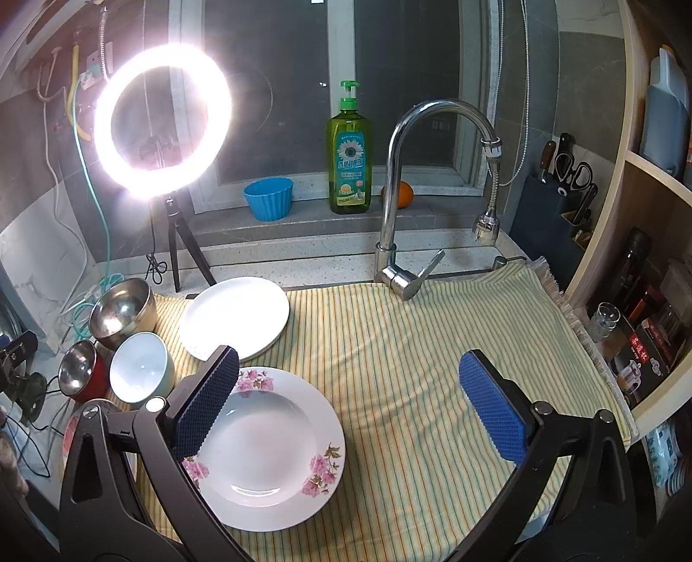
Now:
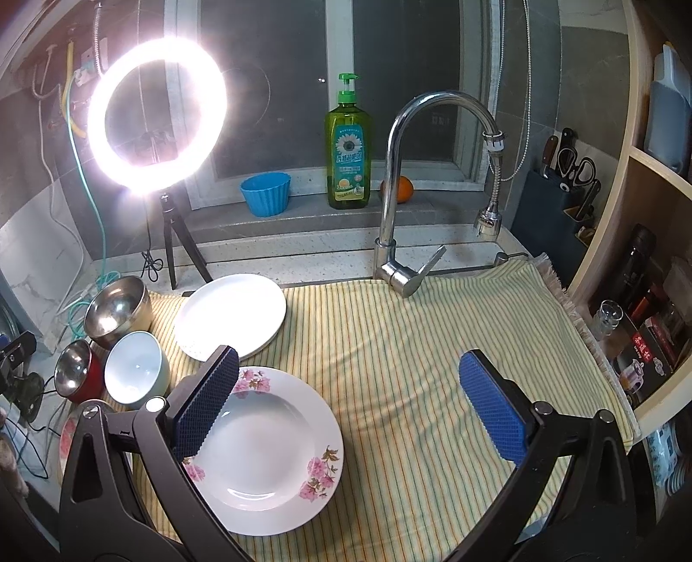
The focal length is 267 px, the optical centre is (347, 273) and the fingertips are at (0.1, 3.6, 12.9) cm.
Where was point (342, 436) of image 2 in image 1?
[343, 434]
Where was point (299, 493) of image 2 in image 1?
[302, 489]
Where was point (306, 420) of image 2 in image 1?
[309, 419]
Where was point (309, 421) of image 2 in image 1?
[311, 420]
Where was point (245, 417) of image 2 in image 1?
[248, 416]
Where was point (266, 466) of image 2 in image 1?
[268, 463]
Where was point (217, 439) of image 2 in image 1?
[221, 437]
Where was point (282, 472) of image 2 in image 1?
[284, 469]
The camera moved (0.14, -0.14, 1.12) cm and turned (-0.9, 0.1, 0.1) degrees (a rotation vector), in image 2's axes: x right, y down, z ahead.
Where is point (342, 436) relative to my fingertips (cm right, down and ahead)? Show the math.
Same point in image 1: (343, 434)
Lens distortion: too large to triangulate
Estimated depth ≈ 23.3 cm
Right of the camera ≈ -0.5 cm
Down from the camera ≈ 16.5 cm
Offset = (right, down, depth) − fingertips = (-0.5, 16.5, 23.3) − (0.1, 3.6, 12.9) = (-0.6, 12.9, 10.4) cm
Between the fingers? no
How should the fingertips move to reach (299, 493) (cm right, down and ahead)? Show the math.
Same point in image 1: (302, 489)
Lens distortion: too large to triangulate
Estimated depth ≈ 18.8 cm
Right of the camera ≈ -4.5 cm
Down from the camera ≈ 21.2 cm
Offset = (right, down, depth) − fingertips = (-4.5, 21.2, 18.8) − (0.1, 3.6, 12.9) = (-4.6, 17.6, 5.9) cm
Between the fingers? no
